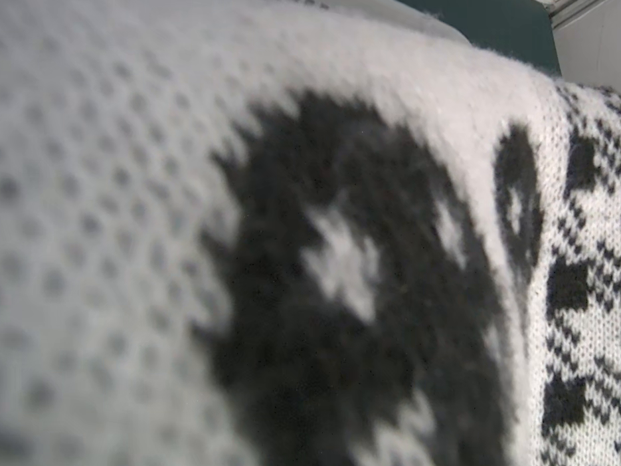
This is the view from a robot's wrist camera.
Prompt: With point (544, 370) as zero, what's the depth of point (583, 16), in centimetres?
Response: 48.4 cm

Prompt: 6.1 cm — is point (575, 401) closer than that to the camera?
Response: no

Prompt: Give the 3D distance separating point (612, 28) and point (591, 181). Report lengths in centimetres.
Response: 63.7 cm

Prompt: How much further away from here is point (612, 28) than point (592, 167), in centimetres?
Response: 45.2 cm

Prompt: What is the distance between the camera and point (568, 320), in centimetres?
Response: 14.1 cm

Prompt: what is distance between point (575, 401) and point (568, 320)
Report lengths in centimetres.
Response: 3.1 cm

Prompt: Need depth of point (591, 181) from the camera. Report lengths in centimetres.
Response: 13.9 cm

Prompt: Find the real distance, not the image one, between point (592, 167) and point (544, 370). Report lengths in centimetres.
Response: 7.0 cm

